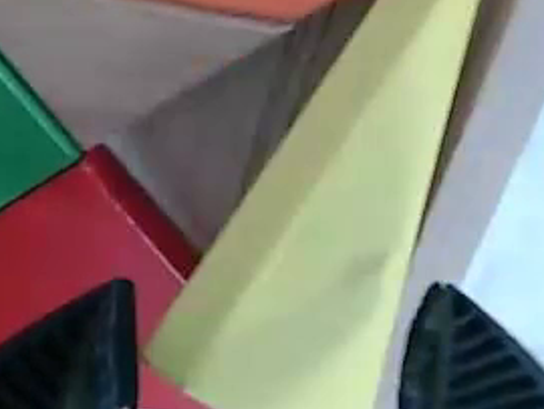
> Along the viewing direction, how far away is the point at <224, 158>?
About 15 cm.
> Tell which is farther away: the point at <45, 77> or the point at <524, 383>.
The point at <45, 77>.
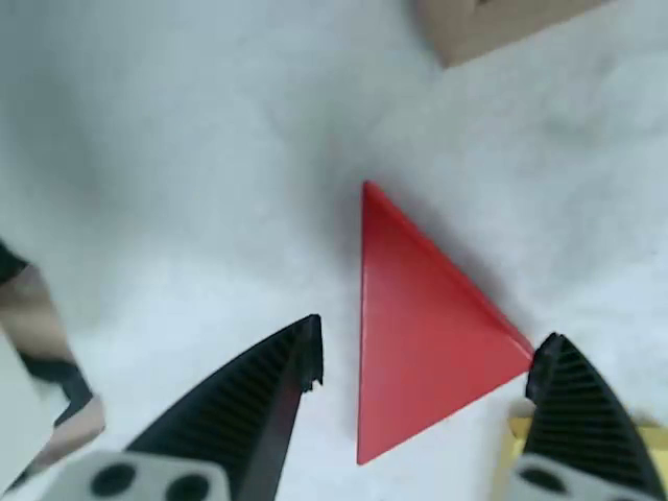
> Along the viewing direction, how far away is the point at <509, 73>?
About 11 cm.
> Tell which is farther away: the point at <160, 273> or the point at <265, 39>.
The point at <160, 273>.
